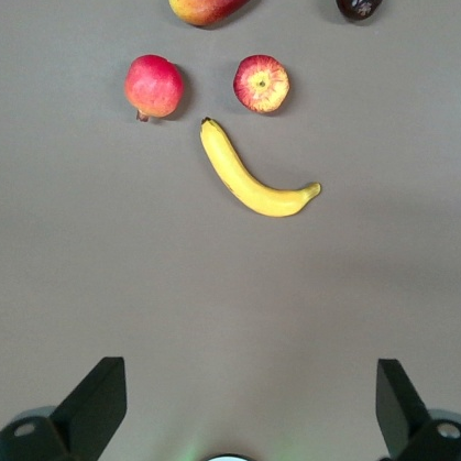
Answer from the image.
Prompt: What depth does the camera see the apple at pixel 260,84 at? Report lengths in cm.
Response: About 54.7 centimetres from the camera.

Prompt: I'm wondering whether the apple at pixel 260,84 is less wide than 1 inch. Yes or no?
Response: no

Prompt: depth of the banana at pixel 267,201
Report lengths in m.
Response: The camera is 0.603 metres from the banana at pixel 267,201.

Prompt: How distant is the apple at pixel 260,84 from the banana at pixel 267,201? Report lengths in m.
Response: 0.159 metres or so.

